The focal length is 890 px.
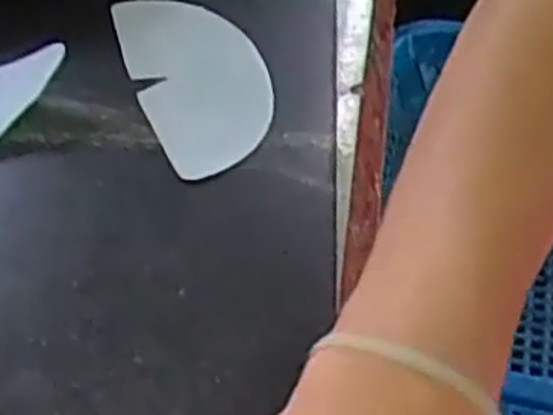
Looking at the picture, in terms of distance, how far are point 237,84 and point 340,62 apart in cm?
7.1

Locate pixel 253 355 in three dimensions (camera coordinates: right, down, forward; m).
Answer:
(-0.009, 0.056, 0.338)

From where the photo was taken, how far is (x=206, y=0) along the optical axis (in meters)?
0.502

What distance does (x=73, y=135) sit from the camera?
0.428 meters

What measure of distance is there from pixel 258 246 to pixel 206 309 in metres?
0.039

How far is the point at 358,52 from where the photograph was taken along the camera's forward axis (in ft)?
1.651

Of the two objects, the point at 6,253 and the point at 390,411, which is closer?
the point at 390,411

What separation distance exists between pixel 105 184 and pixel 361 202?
124 mm

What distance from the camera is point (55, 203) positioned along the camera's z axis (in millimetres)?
397

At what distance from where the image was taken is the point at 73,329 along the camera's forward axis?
0.349 m

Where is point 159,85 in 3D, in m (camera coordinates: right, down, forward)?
(-0.059, -0.062, 0.452)

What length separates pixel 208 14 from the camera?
1.621ft

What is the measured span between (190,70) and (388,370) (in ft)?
0.884

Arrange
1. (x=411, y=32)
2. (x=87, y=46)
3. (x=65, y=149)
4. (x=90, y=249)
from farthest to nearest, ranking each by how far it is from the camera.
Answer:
(x=411, y=32) > (x=87, y=46) > (x=65, y=149) > (x=90, y=249)

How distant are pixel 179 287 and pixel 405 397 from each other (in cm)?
15.6

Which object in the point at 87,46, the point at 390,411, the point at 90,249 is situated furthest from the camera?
the point at 87,46

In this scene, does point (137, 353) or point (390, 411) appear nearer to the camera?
point (390, 411)

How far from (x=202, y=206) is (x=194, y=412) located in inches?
4.04

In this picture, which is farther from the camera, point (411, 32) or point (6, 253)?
point (411, 32)

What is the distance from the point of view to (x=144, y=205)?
1.294 ft

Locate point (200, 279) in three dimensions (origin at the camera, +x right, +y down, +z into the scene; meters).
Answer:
(-0.031, 0.030, 0.365)

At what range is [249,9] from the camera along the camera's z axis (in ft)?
1.640

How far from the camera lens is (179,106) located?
0.443 m
